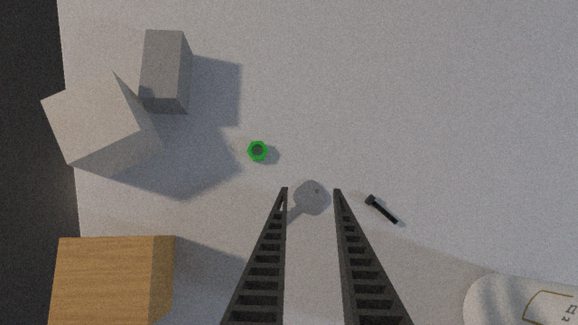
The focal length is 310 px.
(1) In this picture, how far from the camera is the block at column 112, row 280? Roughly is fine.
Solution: The distance from the camera to the block at column 112, row 280 is 20 cm.
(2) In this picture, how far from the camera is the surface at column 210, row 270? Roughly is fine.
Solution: The distance from the camera to the surface at column 210, row 270 is 25 cm.
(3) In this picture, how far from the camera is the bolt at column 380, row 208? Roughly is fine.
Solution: The distance from the camera to the bolt at column 380, row 208 is 26 cm.
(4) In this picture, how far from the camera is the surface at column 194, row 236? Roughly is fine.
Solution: The distance from the camera to the surface at column 194, row 236 is 26 cm.
